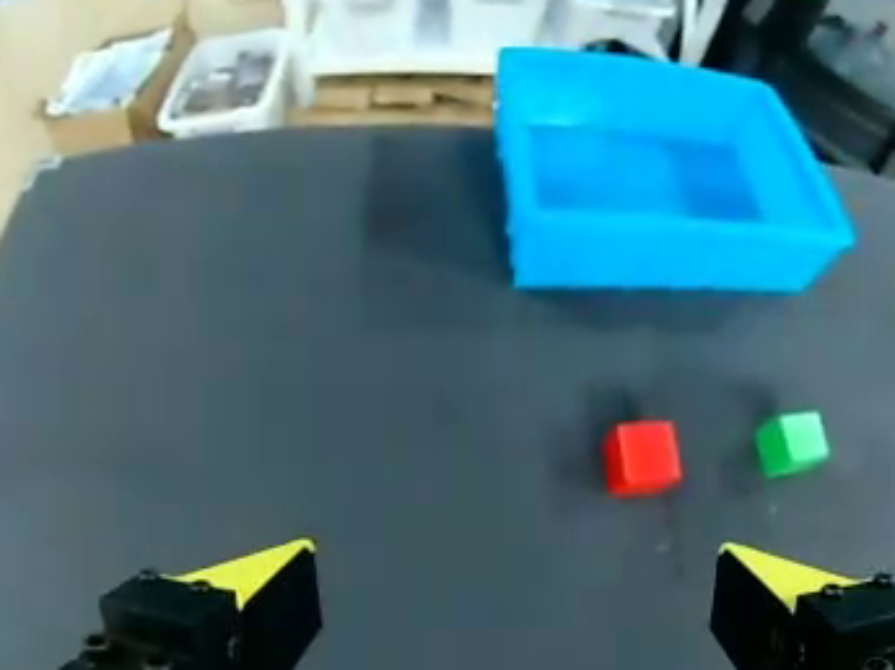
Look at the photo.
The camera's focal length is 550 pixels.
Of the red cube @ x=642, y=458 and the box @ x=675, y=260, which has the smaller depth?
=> The red cube
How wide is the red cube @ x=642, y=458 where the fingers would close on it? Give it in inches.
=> 1.5 inches
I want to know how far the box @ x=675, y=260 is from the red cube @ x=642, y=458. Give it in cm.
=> 12.6 centimetres
